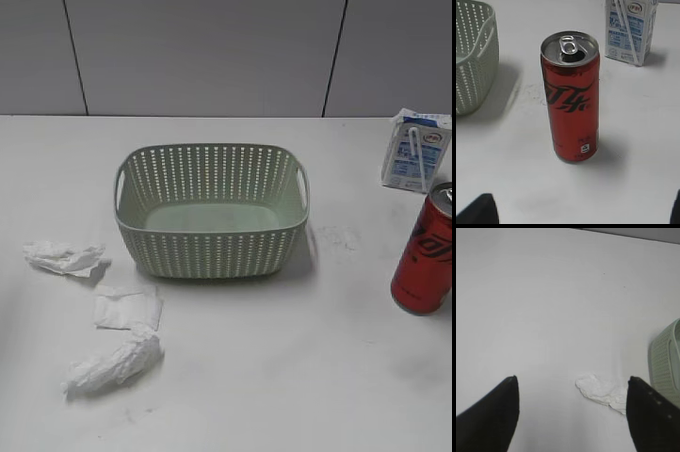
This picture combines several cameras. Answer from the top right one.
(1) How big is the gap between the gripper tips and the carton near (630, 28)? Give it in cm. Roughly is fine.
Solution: around 43 cm
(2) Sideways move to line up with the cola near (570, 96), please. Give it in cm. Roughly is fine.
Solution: left: 1 cm
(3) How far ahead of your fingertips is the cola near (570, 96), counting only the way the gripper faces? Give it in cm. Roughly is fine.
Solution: around 23 cm
